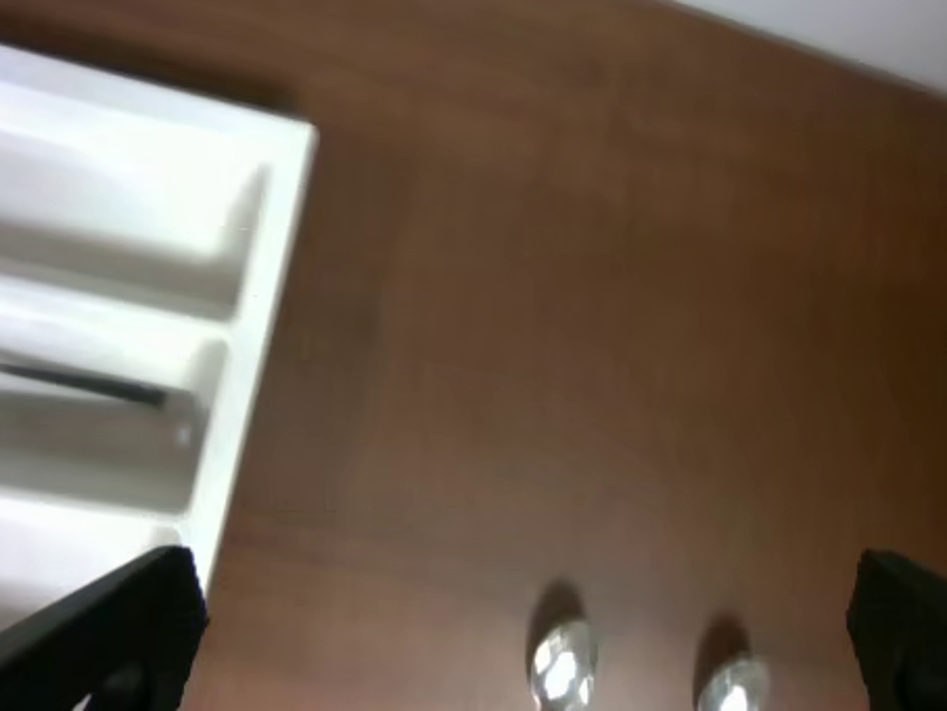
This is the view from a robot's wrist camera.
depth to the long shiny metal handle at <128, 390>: 0.387 meters
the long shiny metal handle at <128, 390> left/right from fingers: 0.226 meters left
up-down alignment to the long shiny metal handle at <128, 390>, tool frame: 0.120 meters down
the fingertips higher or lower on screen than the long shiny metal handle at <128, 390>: lower
